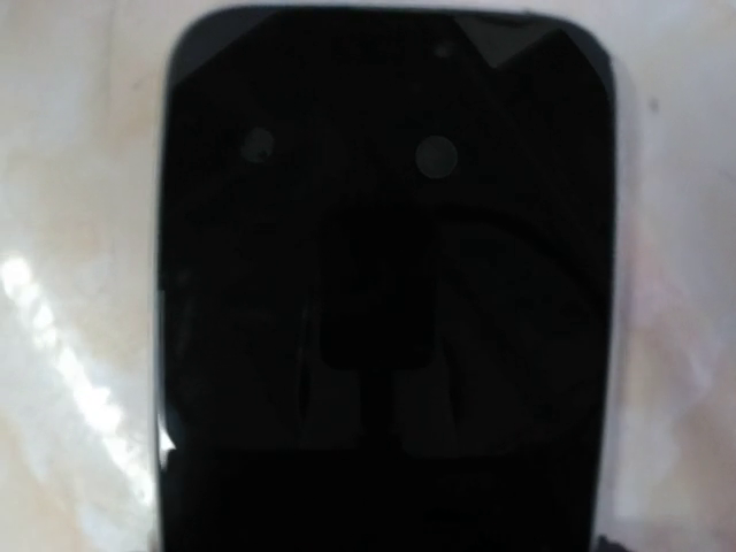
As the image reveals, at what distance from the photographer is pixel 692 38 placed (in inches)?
3.70

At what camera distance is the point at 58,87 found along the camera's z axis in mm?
94

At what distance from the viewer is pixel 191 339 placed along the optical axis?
0.277 feet

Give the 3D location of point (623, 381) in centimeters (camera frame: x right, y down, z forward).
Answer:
(4.4, 1.8, 9.4)

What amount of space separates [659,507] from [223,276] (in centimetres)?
8.5

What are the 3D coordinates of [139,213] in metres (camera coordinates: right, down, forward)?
(-0.037, -0.011, 0.094)

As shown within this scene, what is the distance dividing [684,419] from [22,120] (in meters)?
0.13

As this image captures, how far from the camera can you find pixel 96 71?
0.09 meters

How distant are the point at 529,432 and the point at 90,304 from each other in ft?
0.24

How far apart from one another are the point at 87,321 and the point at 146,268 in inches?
0.55

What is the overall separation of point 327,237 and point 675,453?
7.1cm

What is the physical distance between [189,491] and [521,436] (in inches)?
2.02

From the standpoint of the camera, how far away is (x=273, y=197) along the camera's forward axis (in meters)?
0.08

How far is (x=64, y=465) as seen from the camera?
94 millimetres

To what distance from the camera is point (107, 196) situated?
9.4cm

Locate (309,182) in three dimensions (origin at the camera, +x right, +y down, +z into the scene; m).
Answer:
(-0.008, -0.014, 0.083)

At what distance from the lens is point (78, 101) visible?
0.308ft

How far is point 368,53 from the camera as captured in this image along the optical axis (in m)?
0.08
